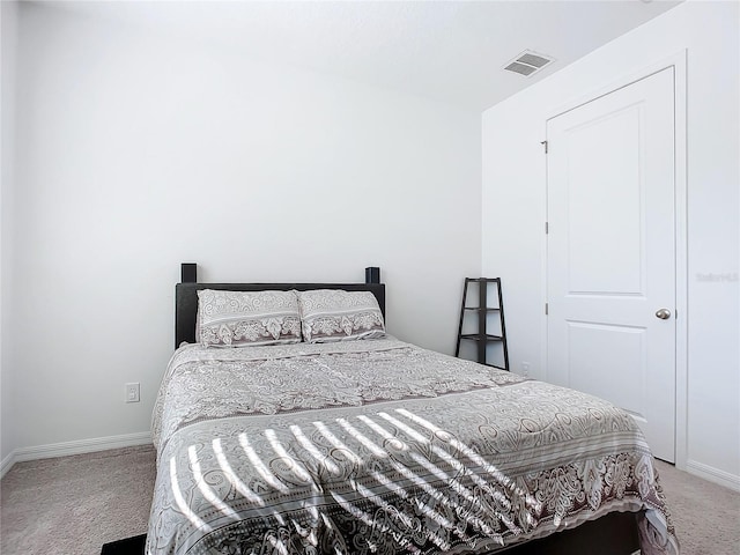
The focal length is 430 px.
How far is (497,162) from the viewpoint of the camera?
149 inches

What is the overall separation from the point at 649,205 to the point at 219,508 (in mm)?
2783

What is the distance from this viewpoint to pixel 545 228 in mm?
3312

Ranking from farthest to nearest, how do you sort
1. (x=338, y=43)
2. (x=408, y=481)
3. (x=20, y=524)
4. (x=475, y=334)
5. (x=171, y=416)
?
(x=475, y=334)
(x=338, y=43)
(x=20, y=524)
(x=171, y=416)
(x=408, y=481)

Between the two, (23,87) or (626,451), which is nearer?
(626,451)

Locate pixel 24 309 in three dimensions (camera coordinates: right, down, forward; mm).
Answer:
(-1936, 178, 2439)

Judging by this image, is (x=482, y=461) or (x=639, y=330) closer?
(x=482, y=461)

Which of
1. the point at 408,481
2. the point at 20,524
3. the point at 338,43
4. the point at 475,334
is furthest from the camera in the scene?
the point at 475,334

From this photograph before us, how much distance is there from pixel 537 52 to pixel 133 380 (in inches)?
132

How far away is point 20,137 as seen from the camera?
2.44 m

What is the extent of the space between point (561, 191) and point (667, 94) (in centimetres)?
86

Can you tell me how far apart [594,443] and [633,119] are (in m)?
2.23

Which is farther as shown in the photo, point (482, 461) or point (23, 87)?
point (23, 87)

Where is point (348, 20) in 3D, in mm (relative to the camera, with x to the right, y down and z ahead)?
(-126, -1521, 2572)

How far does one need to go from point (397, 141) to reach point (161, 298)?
2122 mm

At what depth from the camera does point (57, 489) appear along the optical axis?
206cm

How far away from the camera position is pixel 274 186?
307cm

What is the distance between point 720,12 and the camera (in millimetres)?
2254

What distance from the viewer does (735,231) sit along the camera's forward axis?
2.19m

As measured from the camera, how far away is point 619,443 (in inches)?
53.8

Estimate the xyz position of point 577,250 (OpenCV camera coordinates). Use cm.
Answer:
(146, -19, 306)

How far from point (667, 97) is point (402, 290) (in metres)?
2.12

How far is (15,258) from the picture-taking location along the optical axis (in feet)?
7.95
